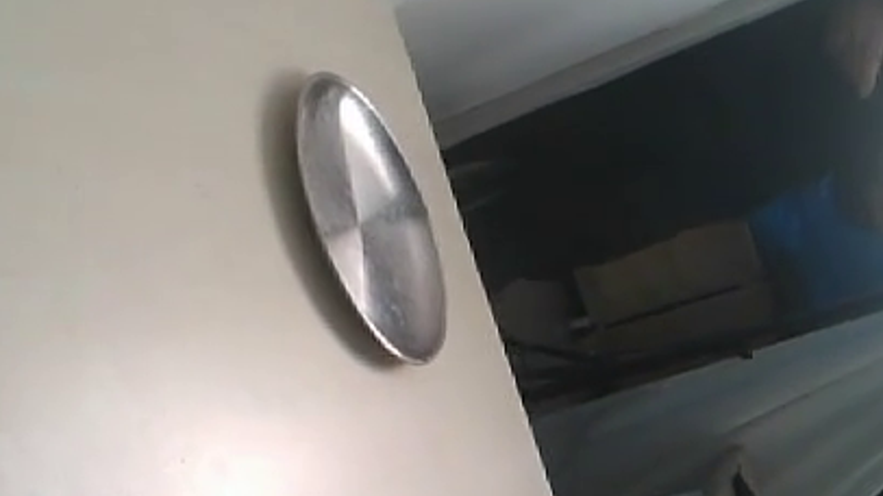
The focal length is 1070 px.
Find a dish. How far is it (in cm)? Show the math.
Pixel: (375, 218)
Edge pixels: (316, 74), (423, 361)
Size in pixels = √((423 - 316)² + (361 - 74)²) = 306 px
Real size ≈ 19.6 cm
Depth = focal length · real size / size in pixels = 1070 · 19.6 / 306 = 68.5 cm
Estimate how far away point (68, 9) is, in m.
0.481
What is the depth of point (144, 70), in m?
0.524
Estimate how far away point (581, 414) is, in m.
2.141
